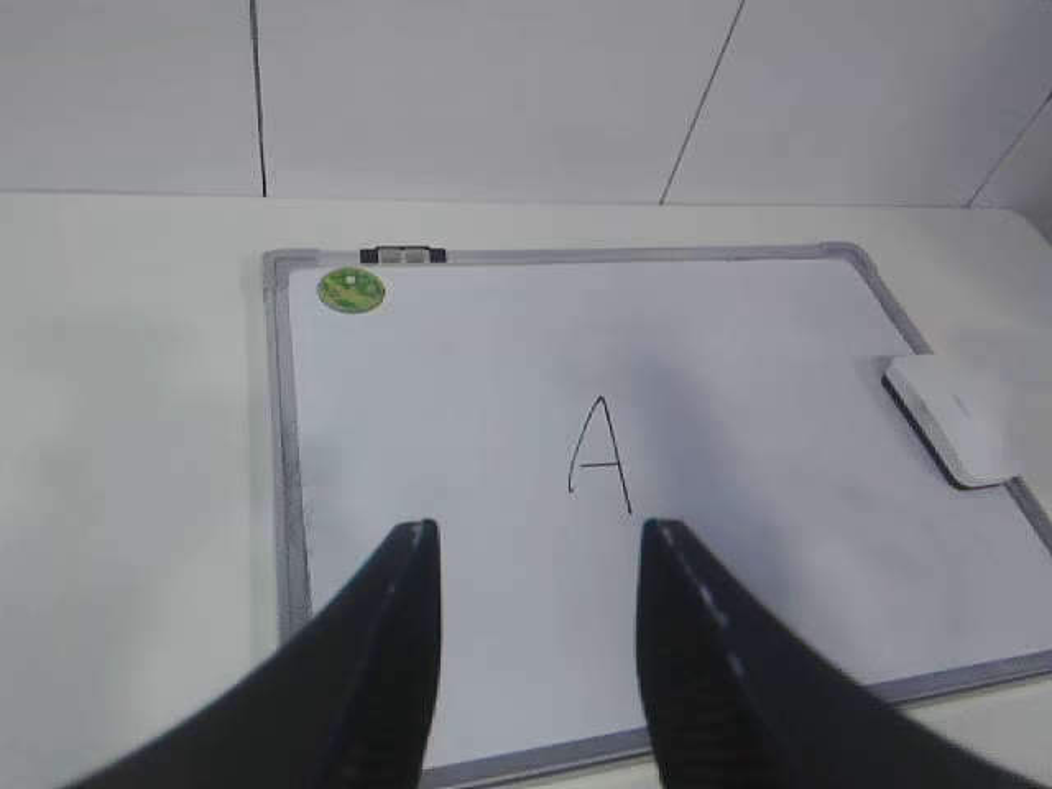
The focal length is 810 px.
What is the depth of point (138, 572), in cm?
50.6
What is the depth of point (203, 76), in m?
0.650
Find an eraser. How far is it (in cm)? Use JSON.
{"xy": [964, 419], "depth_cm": 69.2}
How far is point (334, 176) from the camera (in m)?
0.748
